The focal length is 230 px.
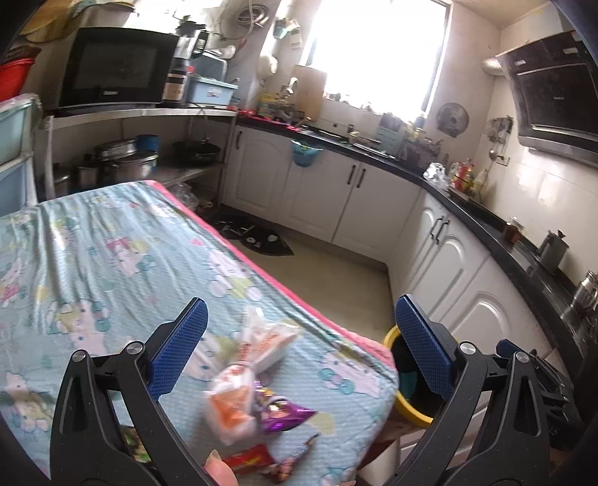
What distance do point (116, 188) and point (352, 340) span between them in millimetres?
681

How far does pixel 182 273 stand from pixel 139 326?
0.12 m

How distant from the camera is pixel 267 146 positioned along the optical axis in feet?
4.45

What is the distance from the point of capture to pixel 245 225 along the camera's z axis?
157.2 cm

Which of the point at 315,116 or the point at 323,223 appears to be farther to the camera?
the point at 315,116

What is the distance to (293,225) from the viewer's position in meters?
1.57

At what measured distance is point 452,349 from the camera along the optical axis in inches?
2.56

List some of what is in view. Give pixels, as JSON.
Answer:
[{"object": "cartoon-print cloth-covered table", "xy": [93, 243]}]

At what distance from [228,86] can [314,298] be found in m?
1.33

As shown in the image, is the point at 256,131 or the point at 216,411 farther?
the point at 256,131

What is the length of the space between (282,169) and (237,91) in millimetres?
775

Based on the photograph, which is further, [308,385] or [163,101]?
[163,101]

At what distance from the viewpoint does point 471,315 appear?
516 mm

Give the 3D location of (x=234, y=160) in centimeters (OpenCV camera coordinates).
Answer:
(-43.4, -51.9, 145.2)

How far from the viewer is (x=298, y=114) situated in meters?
1.63

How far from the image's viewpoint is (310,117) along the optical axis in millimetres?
1694

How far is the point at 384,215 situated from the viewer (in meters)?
1.38

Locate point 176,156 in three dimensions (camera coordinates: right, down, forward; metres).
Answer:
(-0.755, -0.500, 1.216)
